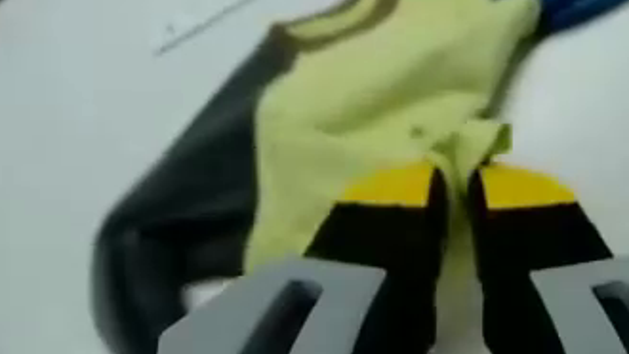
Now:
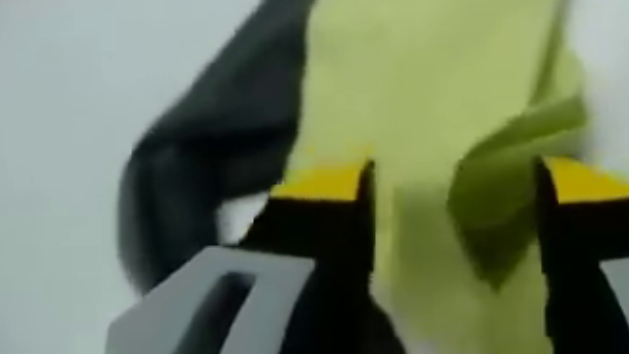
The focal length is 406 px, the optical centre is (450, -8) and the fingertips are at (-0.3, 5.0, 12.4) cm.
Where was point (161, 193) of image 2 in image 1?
[129, 271]
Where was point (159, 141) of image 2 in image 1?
[122, 224]
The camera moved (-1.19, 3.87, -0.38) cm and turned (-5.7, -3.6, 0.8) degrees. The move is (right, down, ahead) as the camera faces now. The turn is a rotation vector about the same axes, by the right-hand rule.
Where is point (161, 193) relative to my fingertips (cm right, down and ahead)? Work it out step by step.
Same point in image 1: (129, 271)
Lens distortion: too large to triangulate
Depth ≈ 16.4 cm
Right of the camera ≈ -16.4 cm
Down from the camera ≈ 11.4 cm
From the fingertips = (right, down, depth) − fingertips = (-16.4, 11.4, 16.4) − (-0.3, 5.0, 12.4) = (-16.1, 6.4, 4.0) cm
Between the fingers? no
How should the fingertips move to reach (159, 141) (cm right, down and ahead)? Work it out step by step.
Same point in image 1: (122, 224)
Lens distortion: too large to triangulate
Depth ≈ 19.6 cm
Right of the camera ≈ -18.6 cm
Down from the camera ≈ 9.5 cm
From the fingertips = (right, down, depth) − fingertips = (-18.6, 9.5, 19.6) − (-0.3, 5.0, 12.4) = (-18.3, 4.5, 7.2) cm
Between the fingers? no
